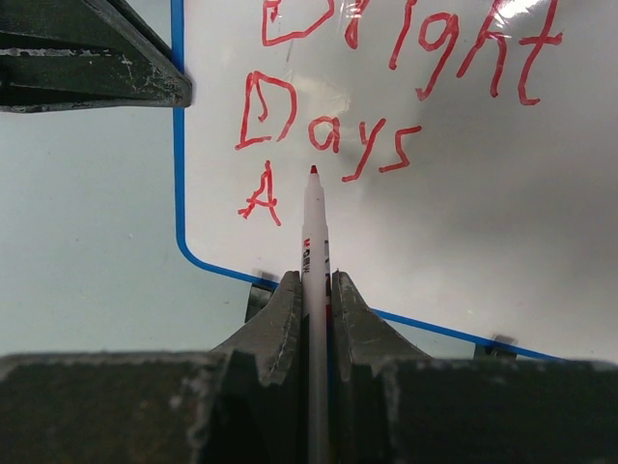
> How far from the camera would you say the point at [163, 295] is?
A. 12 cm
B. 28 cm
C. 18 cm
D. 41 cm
B
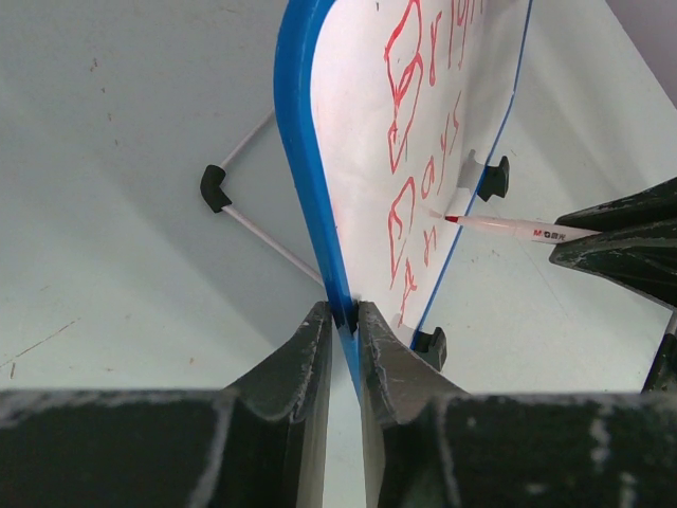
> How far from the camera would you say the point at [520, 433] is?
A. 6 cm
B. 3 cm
B
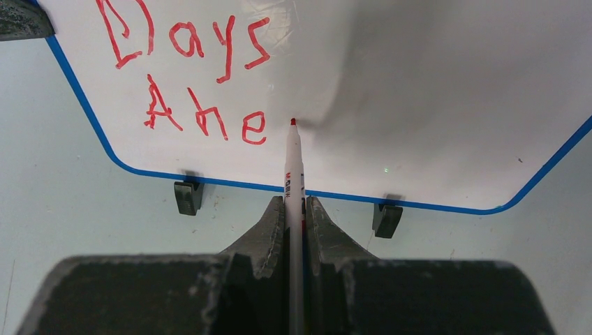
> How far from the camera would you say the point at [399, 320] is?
3 cm.
